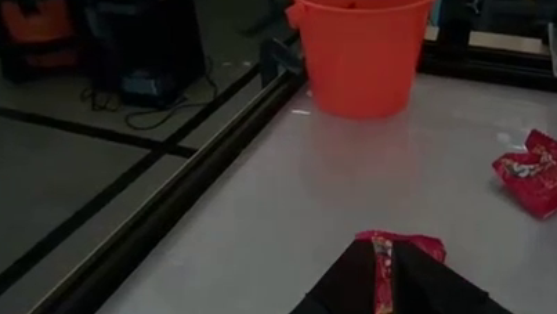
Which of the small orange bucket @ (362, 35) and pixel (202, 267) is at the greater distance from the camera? The small orange bucket @ (362, 35).
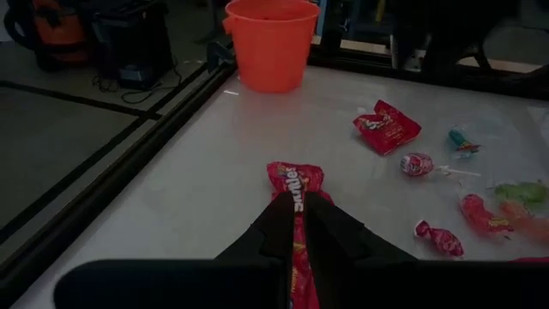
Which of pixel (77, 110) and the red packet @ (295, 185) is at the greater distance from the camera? Pixel (77, 110).
